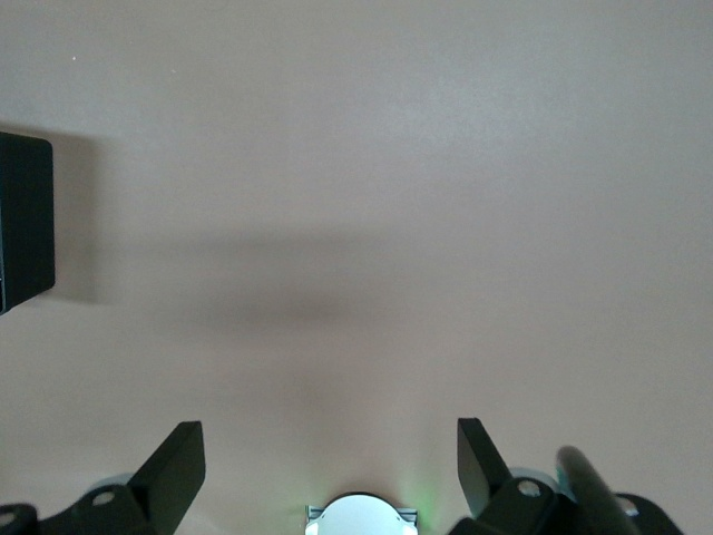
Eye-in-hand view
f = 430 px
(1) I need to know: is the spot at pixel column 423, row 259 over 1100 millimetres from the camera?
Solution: no
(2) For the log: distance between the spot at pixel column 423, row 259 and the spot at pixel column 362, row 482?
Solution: They're about 39.2 centimetres apart.
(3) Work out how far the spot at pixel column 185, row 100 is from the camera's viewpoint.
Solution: 59.3 centimetres or so.
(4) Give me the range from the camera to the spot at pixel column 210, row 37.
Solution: Close to 57.2 centimetres.
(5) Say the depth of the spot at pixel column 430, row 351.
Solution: 65.6 centimetres, roughly.
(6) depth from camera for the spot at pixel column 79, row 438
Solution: Its depth is about 73.3 centimetres.
